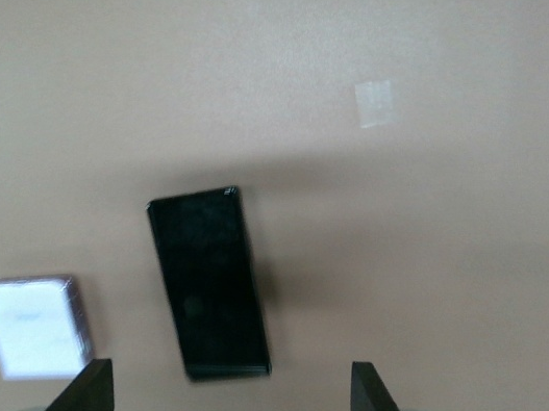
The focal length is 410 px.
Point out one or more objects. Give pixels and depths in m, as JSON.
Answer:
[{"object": "small squarish pale lilac-white phone", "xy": [34, 326], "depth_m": 0.321}]

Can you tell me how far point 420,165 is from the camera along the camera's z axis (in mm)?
295

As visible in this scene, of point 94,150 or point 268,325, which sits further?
point 268,325

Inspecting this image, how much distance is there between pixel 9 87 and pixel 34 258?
5.27 inches

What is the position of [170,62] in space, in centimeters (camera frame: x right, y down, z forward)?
(-7.4, -10.1, 28.4)

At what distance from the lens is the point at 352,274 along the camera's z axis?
0.32 metres

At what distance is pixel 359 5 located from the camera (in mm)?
273

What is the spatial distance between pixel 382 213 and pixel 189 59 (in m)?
0.18

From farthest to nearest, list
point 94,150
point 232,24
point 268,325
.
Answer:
point 268,325 > point 94,150 > point 232,24

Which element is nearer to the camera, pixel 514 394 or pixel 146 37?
pixel 146 37

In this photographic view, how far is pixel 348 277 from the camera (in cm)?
31.6

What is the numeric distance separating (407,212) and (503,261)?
0.274 feet

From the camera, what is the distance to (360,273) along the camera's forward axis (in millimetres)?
315

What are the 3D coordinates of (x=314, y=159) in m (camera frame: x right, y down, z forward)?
(0.029, -0.033, 0.297)

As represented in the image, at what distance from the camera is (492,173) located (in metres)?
0.29

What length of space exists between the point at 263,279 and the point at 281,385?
0.10m

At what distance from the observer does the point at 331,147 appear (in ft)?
0.97

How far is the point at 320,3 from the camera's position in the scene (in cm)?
27.4
